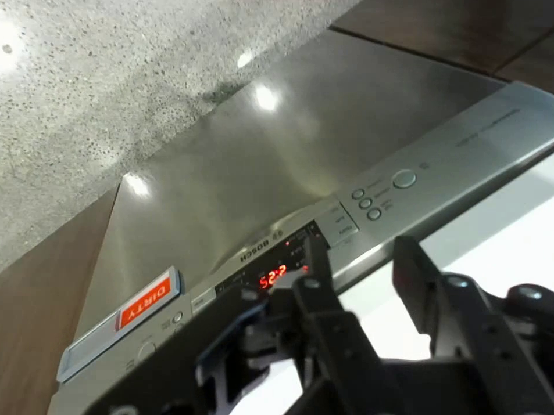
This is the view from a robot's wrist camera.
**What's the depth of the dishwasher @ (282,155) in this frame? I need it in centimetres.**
Approximately 60.3 centimetres.

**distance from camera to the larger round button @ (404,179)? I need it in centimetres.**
38.2 centimetres or so.

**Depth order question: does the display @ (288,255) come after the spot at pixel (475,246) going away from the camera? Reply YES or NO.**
YES

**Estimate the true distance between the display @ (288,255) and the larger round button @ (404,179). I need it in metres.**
0.126 metres or so.

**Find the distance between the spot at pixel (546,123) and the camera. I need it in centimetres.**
Approximately 34.8 centimetres.

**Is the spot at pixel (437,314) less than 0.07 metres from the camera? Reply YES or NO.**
NO

